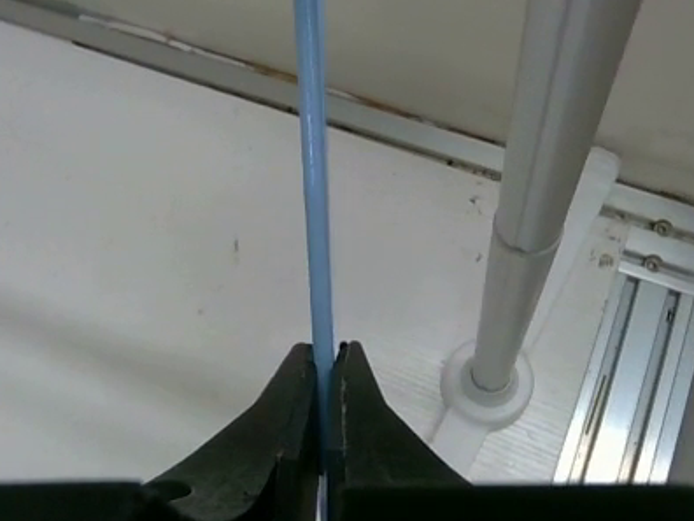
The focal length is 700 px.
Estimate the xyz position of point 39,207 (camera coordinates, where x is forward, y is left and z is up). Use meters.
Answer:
(0.535, 0.237, 0.040)

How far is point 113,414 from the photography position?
1.554ft

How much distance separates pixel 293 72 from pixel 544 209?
1.332 ft

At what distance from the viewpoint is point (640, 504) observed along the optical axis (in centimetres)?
3.2

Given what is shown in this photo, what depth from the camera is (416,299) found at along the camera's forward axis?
487 millimetres

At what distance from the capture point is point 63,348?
493 mm

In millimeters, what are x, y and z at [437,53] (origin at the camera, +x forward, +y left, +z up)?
(470, -61, 140)

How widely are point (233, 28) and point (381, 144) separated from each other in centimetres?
14.7

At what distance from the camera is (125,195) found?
1.749 ft

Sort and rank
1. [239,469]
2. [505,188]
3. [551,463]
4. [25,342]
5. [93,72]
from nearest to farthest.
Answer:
1. [239,469]
2. [505,188]
3. [551,463]
4. [25,342]
5. [93,72]

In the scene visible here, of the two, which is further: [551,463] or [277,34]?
[277,34]

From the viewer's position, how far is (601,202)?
0.478 metres

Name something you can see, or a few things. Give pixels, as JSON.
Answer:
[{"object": "pale blue wire hanger", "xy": [305, 107]}]

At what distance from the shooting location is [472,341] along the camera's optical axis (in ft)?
1.493

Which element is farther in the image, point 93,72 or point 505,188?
point 93,72

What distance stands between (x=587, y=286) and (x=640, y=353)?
0.059m

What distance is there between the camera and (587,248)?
1.575ft

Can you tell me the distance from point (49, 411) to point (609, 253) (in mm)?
405
